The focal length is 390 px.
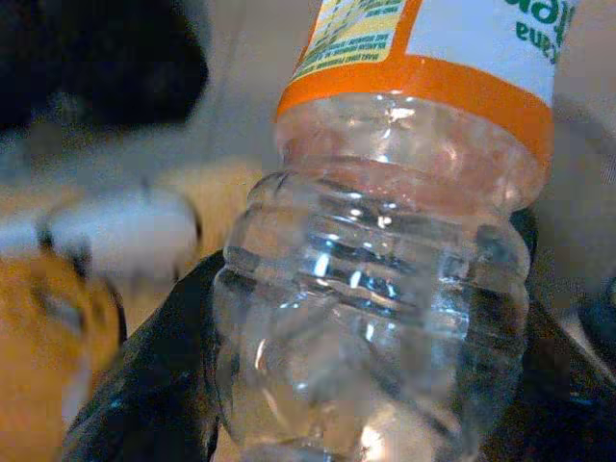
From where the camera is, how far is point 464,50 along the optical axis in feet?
0.212

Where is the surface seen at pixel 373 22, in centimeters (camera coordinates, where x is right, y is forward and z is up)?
(1.1, 7.1, 3.8)

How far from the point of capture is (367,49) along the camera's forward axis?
0.227 feet

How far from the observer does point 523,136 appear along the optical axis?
6.8 centimetres

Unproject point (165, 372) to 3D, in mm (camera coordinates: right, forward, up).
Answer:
(-23, 61, -22)

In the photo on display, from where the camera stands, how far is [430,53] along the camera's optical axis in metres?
0.065

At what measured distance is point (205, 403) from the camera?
65 millimetres

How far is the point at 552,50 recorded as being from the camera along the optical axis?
0.073 metres

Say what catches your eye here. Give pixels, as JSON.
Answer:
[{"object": "clear plastic bottle", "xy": [385, 289]}]

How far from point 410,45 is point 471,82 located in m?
0.012

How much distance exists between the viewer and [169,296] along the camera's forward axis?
74 millimetres

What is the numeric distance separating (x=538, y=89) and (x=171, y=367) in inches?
3.06

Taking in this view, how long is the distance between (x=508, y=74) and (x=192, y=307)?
6.9 centimetres

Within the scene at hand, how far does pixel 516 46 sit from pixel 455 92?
0.015 metres

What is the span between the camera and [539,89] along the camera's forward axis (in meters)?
0.069
